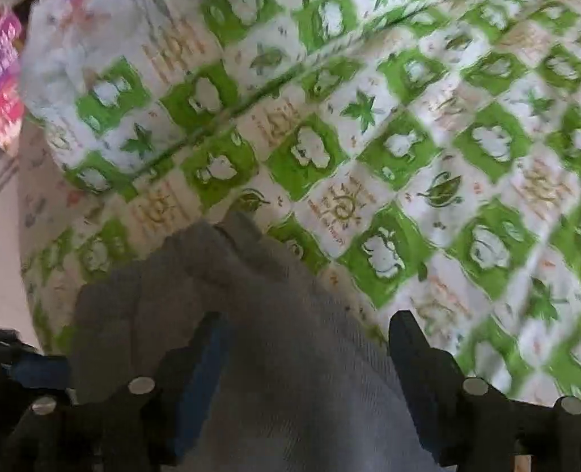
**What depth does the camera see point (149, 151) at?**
~0.215 m

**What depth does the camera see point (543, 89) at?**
~0.167 m

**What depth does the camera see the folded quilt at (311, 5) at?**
~0.186 m

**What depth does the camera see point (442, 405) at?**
~0.070 m

